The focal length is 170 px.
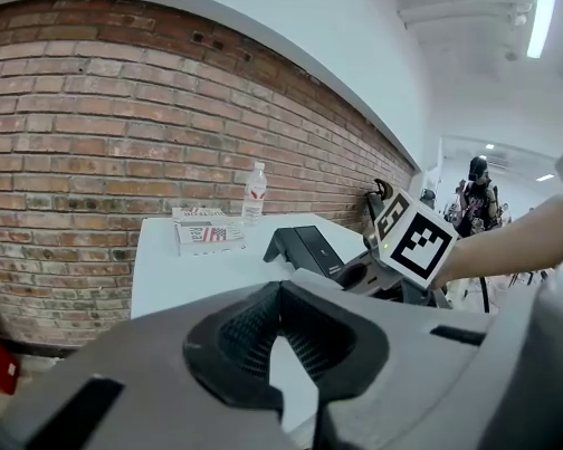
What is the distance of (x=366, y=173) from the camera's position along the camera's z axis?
1.262m

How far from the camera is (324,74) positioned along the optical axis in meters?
0.552

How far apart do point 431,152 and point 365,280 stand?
3.524m

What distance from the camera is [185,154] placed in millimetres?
475

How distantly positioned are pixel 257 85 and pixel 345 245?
702mm

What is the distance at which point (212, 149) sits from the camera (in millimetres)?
522

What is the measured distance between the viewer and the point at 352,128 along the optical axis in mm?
950

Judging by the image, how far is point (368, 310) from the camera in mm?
74

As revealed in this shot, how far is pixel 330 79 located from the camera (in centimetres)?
58.9

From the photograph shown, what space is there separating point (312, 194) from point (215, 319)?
0.906 meters

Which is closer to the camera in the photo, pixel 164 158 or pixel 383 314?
pixel 383 314

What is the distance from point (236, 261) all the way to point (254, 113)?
0.540 meters

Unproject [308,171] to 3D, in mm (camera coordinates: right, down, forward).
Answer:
(145, -279, 846)

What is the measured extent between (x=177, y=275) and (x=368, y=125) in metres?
1.411

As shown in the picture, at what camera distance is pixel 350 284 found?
0.242 meters

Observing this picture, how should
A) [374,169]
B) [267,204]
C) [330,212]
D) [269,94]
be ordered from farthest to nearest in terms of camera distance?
1. [374,169]
2. [330,212]
3. [267,204]
4. [269,94]

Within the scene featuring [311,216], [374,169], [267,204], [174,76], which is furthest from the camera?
[374,169]

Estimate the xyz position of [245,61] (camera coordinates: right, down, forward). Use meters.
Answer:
(-0.133, -0.597, 0.443)

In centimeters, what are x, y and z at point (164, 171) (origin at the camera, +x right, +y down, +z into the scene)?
(-37.5, -16.2, 45.5)

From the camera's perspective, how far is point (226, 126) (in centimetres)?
51.7

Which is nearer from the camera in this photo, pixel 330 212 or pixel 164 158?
pixel 164 158

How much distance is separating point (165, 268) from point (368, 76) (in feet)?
4.034

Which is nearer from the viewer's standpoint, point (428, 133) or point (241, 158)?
point (241, 158)
